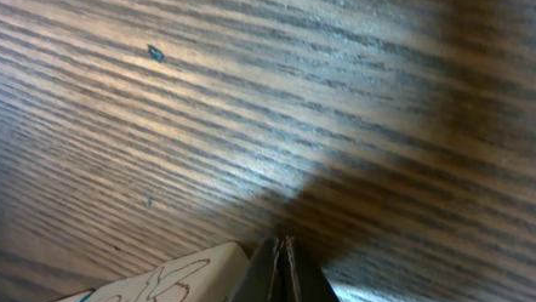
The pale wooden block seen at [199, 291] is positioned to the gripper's left.
